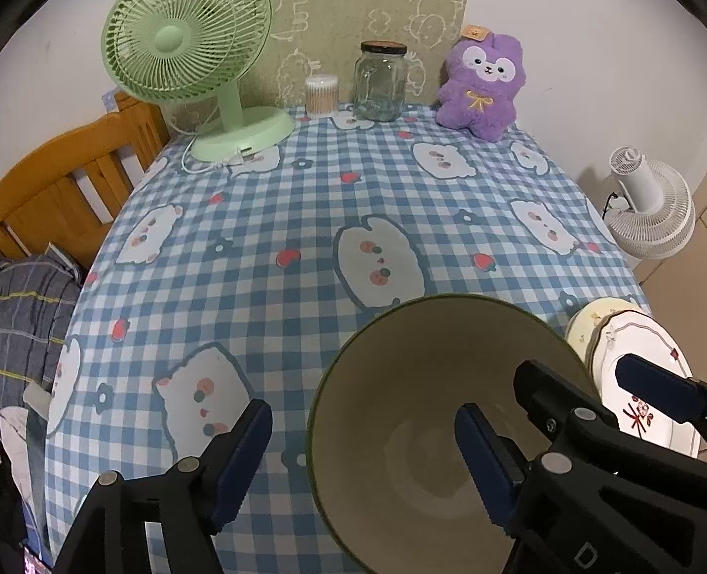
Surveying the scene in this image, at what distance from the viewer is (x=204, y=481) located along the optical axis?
0.059 m

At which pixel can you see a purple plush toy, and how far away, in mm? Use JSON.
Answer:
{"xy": [484, 86], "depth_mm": 381}

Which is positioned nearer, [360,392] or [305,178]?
[360,392]

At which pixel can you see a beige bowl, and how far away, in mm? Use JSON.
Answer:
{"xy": [438, 370], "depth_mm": 140}

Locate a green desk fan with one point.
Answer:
(184, 43)

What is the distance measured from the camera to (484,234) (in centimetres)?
30.1

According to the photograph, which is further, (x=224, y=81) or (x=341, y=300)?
(x=224, y=81)

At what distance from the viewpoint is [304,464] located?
0.173 m

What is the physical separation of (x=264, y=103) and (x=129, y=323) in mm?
460

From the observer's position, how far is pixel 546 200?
356 mm

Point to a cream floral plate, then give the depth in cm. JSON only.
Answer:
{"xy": [582, 326], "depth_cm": 18.9}

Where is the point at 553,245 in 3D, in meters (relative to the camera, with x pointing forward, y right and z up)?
(0.300, 0.234, 0.056)

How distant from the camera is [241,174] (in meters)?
0.359

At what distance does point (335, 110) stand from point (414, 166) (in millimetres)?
204

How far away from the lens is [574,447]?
55 mm

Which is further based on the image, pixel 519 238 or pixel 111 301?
pixel 519 238

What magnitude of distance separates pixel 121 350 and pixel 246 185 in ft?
0.779

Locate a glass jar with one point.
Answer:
(380, 81)

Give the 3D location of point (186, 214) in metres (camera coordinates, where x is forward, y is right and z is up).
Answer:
(0.318, -0.199, 0.092)

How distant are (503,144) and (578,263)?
0.892 ft

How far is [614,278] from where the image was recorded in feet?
0.912

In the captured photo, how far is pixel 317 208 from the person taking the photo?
0.316 metres
